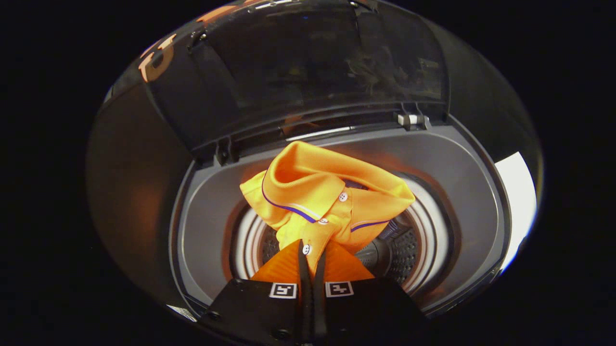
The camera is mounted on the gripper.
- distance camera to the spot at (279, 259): 10.0 cm
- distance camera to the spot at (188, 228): 13.6 cm
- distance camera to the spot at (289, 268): 8.9 cm
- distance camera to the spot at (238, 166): 19.0 cm
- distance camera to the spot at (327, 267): 8.9 cm
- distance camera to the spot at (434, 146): 15.2 cm
